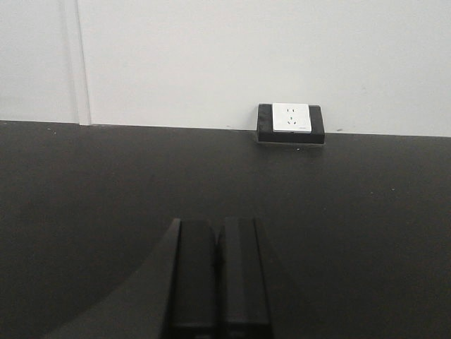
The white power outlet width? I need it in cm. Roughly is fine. 8 cm
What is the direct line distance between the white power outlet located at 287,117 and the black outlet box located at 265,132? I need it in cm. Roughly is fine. 6 cm
